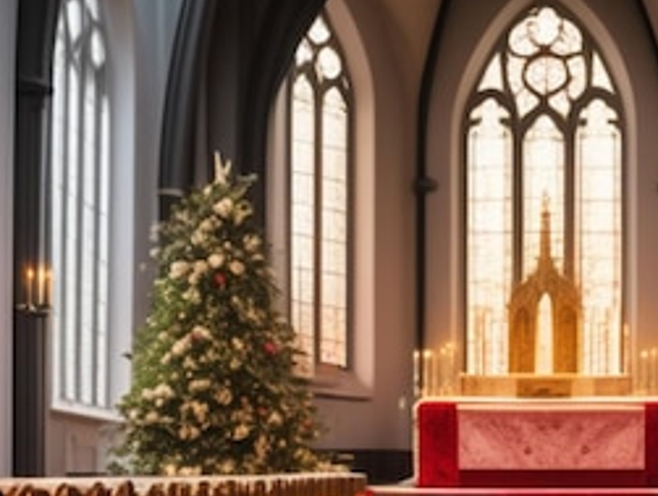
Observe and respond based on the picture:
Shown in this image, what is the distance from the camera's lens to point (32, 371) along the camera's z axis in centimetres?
1360

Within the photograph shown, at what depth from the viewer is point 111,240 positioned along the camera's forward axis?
57.8 ft

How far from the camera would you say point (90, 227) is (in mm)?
16984

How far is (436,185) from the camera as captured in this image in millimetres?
25105

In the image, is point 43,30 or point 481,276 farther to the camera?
point 481,276

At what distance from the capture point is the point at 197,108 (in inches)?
747

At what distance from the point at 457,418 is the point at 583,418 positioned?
145 centimetres

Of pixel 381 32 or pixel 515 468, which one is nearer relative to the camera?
pixel 515 468

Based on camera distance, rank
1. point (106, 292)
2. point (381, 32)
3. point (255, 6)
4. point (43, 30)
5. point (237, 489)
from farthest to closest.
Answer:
point (381, 32) → point (255, 6) → point (106, 292) → point (43, 30) → point (237, 489)

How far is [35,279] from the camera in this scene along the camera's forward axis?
13515 millimetres

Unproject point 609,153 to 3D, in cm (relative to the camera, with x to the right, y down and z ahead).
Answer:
(420, -140, 2568)

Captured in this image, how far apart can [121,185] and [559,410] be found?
5.79 metres

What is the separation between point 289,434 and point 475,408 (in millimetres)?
5307

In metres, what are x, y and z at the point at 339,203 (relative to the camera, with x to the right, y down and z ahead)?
(0.15, -0.65, 24.57)

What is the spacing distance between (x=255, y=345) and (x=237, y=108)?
6540mm

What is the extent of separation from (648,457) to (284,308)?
552 centimetres

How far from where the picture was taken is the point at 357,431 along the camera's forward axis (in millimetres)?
23890

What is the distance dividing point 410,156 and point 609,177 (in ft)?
9.99

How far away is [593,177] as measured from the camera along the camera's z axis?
84.2 ft

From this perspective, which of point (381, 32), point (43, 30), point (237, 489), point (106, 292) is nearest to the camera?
point (237, 489)

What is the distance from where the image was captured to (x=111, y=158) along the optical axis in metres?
17.8

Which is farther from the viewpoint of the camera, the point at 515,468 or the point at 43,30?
the point at 515,468

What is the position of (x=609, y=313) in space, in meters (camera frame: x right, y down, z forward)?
(3.90, 0.93, 23.69)
